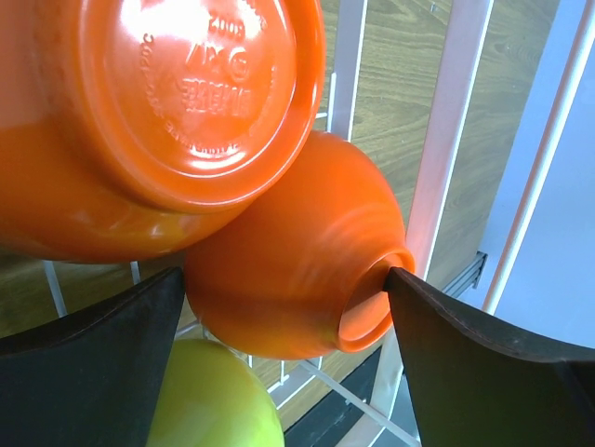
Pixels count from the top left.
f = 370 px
Work out how far left or right the lime green bowl at pixel [208, 400] is from the claw. (in centimetres)
left 2.8 centimetres
